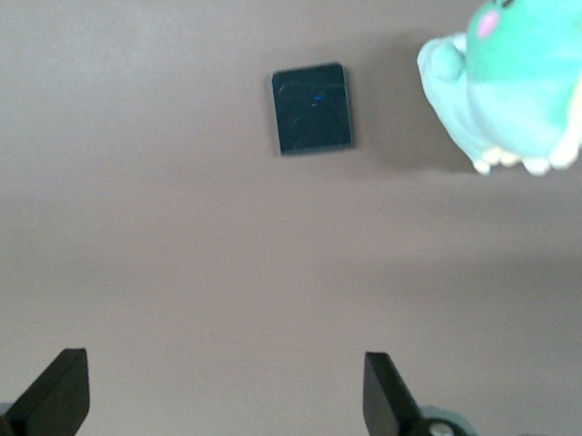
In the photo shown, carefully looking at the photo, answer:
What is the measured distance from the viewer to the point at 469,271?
0.504 m

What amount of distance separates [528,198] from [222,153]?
312 mm

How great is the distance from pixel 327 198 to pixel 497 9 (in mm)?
242

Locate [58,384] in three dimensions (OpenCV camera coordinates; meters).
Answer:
(-0.064, 0.046, 0.126)

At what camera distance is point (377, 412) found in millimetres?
135

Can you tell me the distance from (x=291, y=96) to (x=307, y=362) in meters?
0.297

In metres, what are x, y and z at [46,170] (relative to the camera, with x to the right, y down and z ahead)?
(-0.273, -0.053, 0.504)

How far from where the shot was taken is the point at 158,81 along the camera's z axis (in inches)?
18.62

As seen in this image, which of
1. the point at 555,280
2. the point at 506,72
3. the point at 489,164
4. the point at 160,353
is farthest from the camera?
the point at 160,353

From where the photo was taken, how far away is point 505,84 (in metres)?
0.303

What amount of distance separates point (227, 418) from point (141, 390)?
0.360 feet

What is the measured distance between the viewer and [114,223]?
51.5cm

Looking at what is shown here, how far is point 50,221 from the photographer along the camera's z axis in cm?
51.9

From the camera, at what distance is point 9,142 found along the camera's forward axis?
1.635 feet

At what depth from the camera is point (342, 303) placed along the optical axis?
0.522 m

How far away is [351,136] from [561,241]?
0.783ft

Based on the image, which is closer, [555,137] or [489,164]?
[555,137]

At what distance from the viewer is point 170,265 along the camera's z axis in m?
0.524

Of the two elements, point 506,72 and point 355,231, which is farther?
point 355,231

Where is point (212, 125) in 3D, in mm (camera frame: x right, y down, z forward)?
(-82, -97, 481)

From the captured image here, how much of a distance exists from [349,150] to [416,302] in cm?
17.9

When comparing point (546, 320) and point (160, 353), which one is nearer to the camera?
point (546, 320)

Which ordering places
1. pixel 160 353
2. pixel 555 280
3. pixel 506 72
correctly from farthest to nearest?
1. pixel 160 353
2. pixel 555 280
3. pixel 506 72
